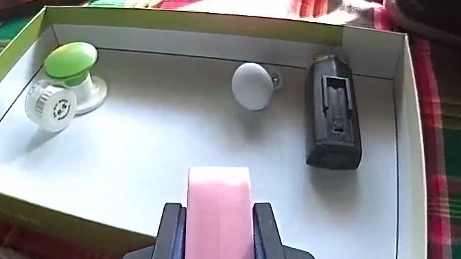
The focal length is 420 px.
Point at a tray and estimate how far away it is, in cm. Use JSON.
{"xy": [95, 183], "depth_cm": 21.0}
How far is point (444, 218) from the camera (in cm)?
17.9
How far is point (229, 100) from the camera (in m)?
0.243
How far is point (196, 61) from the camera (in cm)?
26.9
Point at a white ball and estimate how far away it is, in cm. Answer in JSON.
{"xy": [251, 85], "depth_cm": 22.5}
